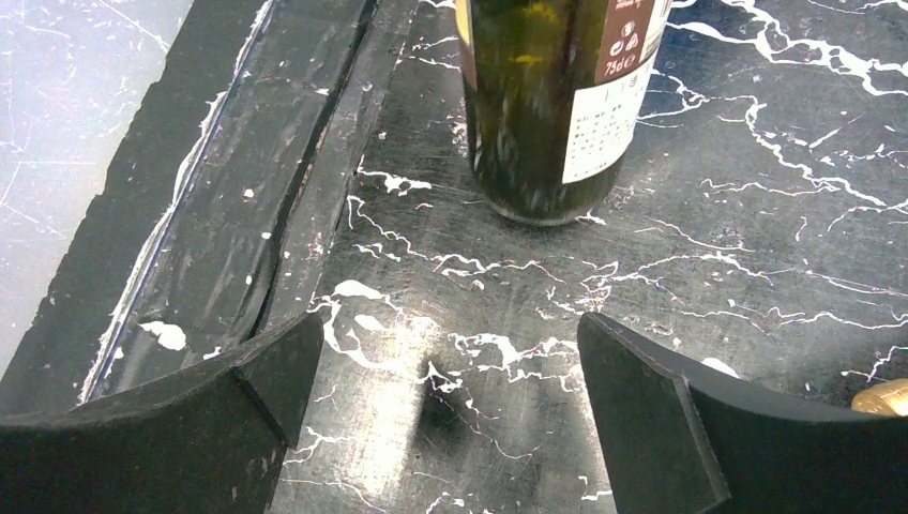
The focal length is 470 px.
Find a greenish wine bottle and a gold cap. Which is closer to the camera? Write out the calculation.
Greenish wine bottle: at (556, 54), depth ≈ 14.1 cm
Gold cap: at (880, 401), depth ≈ 16.4 cm
Compare the depths: 14.1 < 16.4
Answer: greenish wine bottle
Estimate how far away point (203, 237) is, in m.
0.269
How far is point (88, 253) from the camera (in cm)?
27.1
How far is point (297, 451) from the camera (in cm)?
23.0
